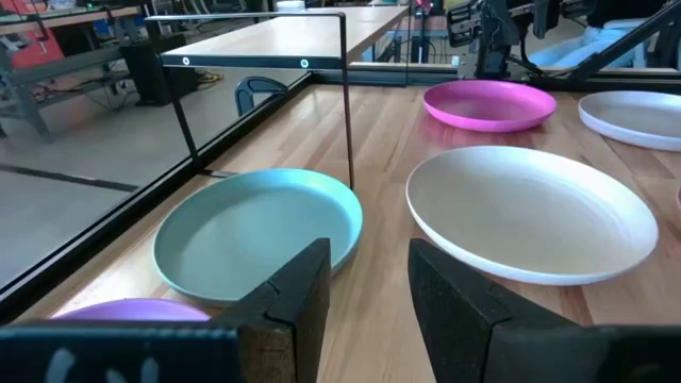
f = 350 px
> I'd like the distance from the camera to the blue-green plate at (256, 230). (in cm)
about 33.4 cm
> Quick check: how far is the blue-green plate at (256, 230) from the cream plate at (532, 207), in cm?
about 27.2 cm
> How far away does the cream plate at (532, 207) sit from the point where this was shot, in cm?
about 34.0 cm
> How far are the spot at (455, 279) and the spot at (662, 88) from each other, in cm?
about 77.9 cm
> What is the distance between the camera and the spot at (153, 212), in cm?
about 37.3 cm
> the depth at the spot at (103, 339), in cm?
about 3.5 cm
